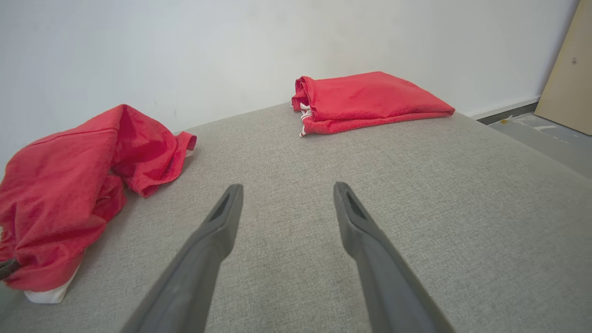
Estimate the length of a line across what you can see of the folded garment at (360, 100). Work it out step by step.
Real span ≈ 21.9 cm
Edge pixels: (292, 107), (433, 94)
Apparent span = √((433 − 292)² + (107 − 94)²) = 142 px
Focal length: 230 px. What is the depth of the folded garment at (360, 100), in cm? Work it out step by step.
Depth = focal length × real span ÷ apparent span = 230 × 21.9 ÷ 142 = 35.5 cm
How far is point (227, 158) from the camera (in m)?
0.300
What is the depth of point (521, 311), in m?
0.133
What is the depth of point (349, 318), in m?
0.145
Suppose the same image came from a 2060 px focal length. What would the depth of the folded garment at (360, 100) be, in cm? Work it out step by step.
Depth = focal length × real span ÷ apparent span = 2060 × 21.9 ÷ 142 = 317.7 cm
